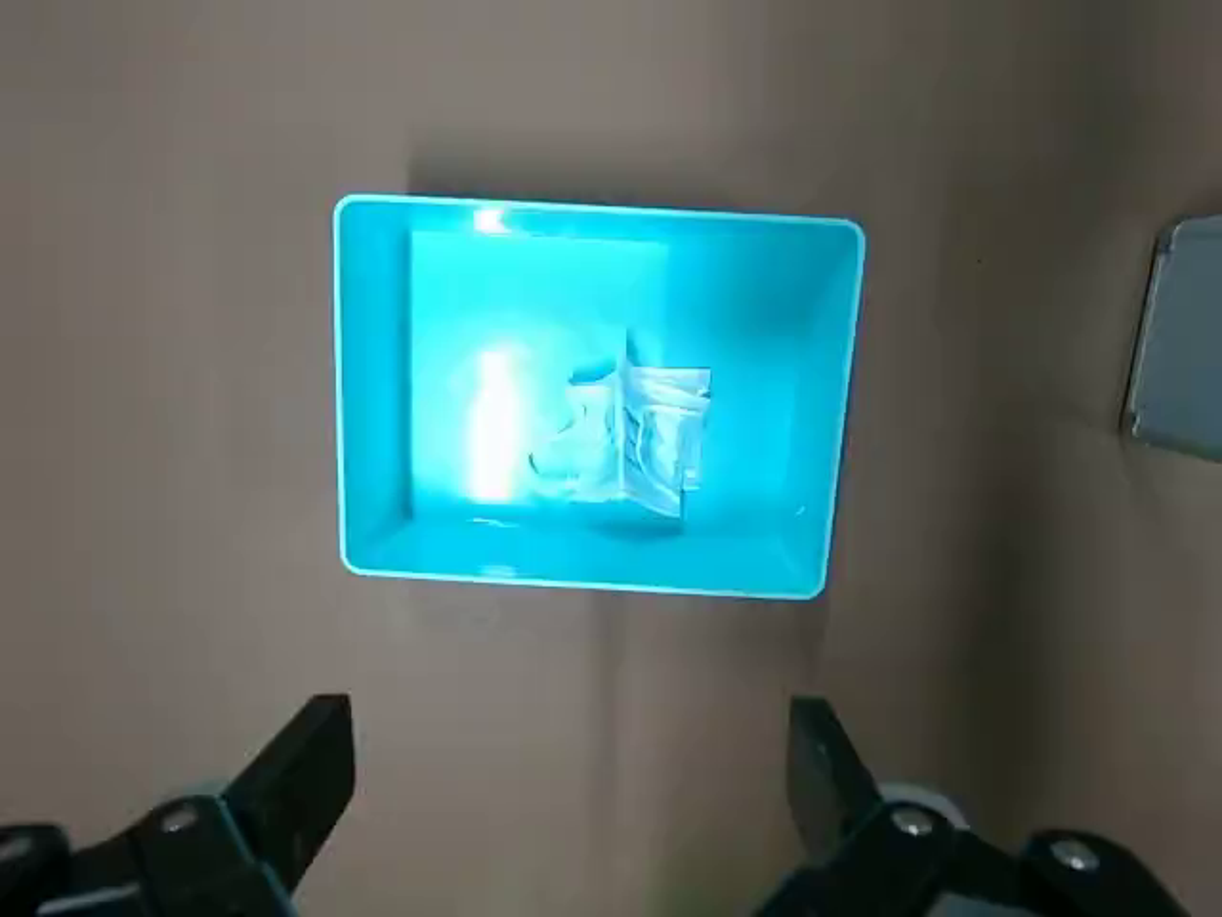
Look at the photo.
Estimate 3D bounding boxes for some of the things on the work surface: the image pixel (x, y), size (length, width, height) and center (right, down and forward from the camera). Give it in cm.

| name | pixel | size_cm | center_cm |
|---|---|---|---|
| blue plastic bin | [461, 325] | [32.7, 24.7, 9.0] | [-1.2, -4.3, 52.2] |

